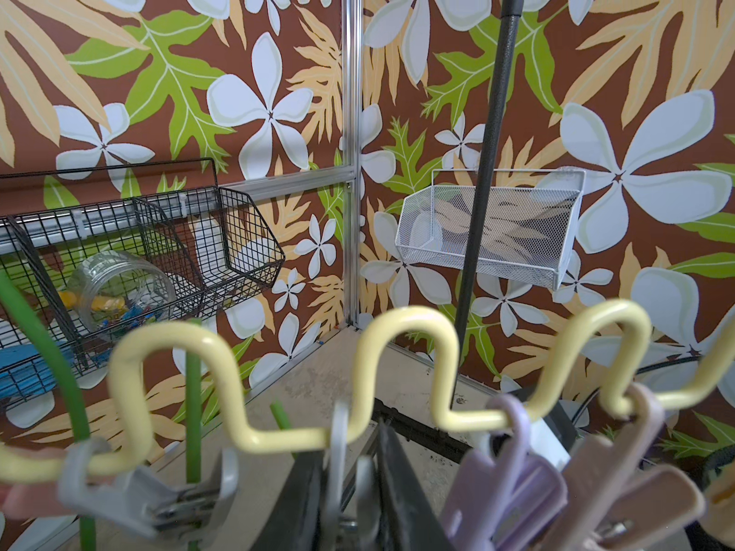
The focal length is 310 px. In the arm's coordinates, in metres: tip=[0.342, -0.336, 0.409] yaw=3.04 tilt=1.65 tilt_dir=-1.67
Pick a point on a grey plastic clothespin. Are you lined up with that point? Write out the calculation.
Grey plastic clothespin: pixel (338, 443)
Where the gripper would land, going straight down: (354, 445)
Offset right in the image ≈ -0.004 m
Offset up in the image ≈ -0.010 m
Image right, in the arm's axes = (cos(yaw), sin(yaw)) = (cos(3.04), sin(3.04)) = (-0.995, 0.101)
Image up, in the arm's axes = (-sin(yaw), cos(yaw)) = (-0.101, -0.995)
Move = offset right * image right + offset up * image up = -0.004 * (-0.995, 0.101) + (-0.010) * (-0.101, -0.995) = (0.005, 0.010) m
Target = tip + move = (0.342, -0.336) + (0.005, 0.010) = (0.347, -0.326) m
Length of the move = sqrt(0.005^2 + 0.010^2) = 0.011 m
Lined up (within 0.02 m)? 0.011 < 0.02, so yes
